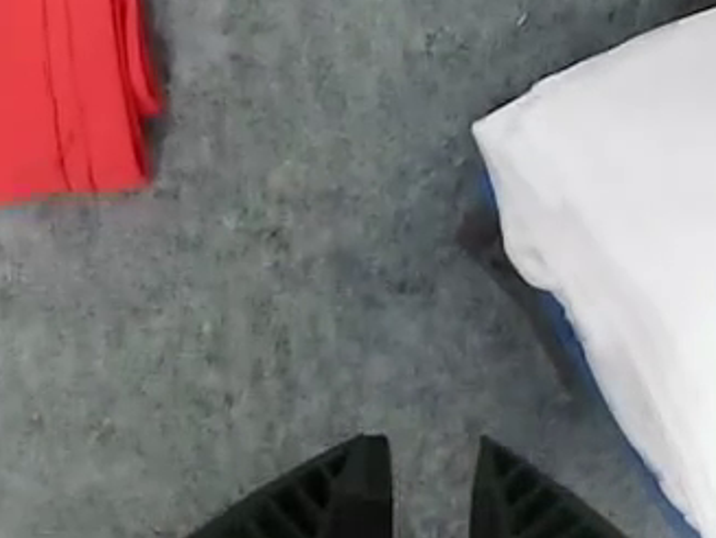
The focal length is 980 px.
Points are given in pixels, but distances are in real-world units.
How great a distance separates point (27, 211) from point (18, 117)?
0.02m

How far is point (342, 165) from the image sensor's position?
10.76 inches

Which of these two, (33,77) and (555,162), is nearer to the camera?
(555,162)

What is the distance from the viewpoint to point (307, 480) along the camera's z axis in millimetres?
126

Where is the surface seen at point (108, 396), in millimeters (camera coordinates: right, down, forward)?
(-67, 35, 273)

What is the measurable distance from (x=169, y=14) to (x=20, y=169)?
0.06 m

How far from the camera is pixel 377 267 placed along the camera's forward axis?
0.28 metres

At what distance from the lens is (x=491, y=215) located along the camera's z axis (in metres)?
0.28

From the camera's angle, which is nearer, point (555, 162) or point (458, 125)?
point (555, 162)

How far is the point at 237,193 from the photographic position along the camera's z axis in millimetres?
272

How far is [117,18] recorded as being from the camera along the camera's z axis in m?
0.26

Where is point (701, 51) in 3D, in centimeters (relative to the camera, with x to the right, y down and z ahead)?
(8.2, -5.2, 23.2)

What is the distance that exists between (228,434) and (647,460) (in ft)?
0.37

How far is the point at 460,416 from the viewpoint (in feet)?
0.92

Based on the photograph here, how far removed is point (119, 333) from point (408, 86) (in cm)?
10.3

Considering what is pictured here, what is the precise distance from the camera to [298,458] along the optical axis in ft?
0.91

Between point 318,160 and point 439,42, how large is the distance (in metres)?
0.05

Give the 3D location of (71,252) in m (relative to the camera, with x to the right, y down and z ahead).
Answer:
(-0.075, -0.004, 0.271)

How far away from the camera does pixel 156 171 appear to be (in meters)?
0.27

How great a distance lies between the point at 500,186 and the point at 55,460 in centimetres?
13.9

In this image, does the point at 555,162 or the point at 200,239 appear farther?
the point at 200,239
